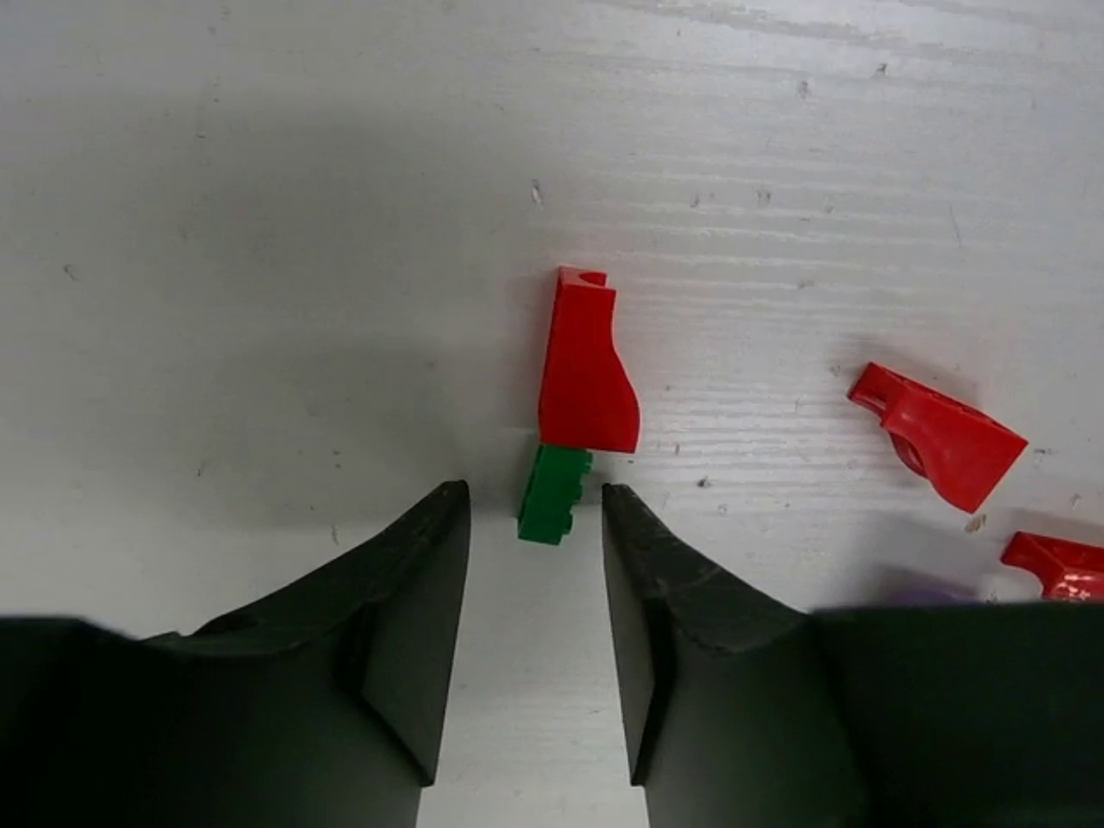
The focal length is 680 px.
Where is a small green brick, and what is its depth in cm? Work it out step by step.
Pixel: (554, 490)
Endpoints: (526, 485), (577, 502)
Size in pixels = √((577 - 526)² + (502 - 485)²) = 54 px
Actual size ≈ 1.2 cm
Distance from the camera = focal length × actual size / size in pixels = 680 × 1.2 / 54 = 15.1 cm
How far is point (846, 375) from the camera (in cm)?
14.5
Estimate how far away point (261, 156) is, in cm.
12.1
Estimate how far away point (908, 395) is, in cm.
13.3
